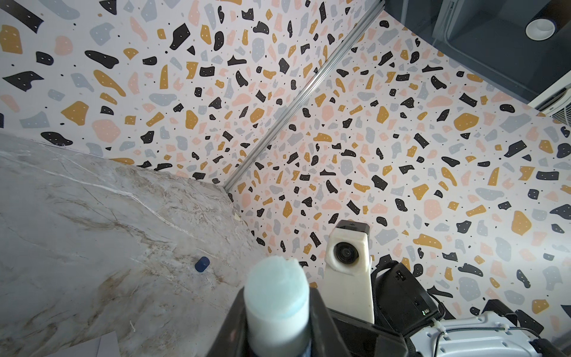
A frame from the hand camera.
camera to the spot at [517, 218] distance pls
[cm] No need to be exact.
57 cm.

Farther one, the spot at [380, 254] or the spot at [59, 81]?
The spot at [380, 254].

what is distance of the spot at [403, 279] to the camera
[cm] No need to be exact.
23 cm.

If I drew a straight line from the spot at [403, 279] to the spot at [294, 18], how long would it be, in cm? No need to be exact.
70 cm.

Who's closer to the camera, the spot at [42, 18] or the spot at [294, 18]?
The spot at [42, 18].

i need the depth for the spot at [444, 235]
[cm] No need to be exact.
64 cm.

